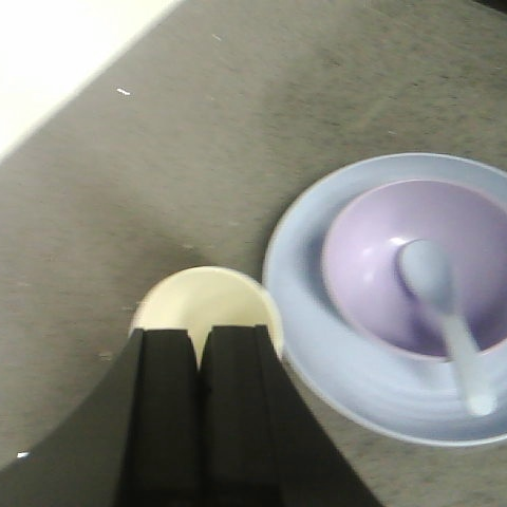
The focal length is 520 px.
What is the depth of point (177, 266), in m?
0.477
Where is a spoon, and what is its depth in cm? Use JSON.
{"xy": [426, 269], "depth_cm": 40.7}
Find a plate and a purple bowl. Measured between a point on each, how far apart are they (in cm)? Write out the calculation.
Plate: at (397, 395), depth ≈ 36.9 cm
Purple bowl: at (489, 248), depth ≈ 37.6 cm
Difference in the image plane ≈ 12.3 cm
Depth difference = 37.6 − 36.9 = 0.7 cm
Straight-line distance = √(difference in the image plane² + depth difference²) = √(12.3² + 0.7²) = 12.3 cm
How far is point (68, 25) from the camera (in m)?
0.567
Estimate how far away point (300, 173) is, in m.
0.487
